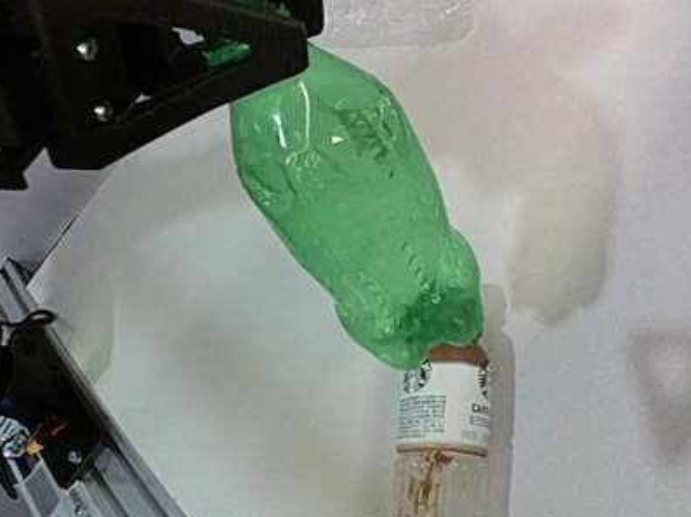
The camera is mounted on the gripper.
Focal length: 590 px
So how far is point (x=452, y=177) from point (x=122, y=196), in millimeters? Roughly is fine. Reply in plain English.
approx 349mm
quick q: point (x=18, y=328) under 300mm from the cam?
nope
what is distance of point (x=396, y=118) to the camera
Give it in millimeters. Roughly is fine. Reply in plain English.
194mm.
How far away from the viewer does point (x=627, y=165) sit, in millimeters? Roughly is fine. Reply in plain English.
Around 379mm.
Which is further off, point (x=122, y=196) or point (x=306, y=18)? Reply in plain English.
Farther: point (x=122, y=196)
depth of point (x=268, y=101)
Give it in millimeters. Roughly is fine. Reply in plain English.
Roughly 179mm.
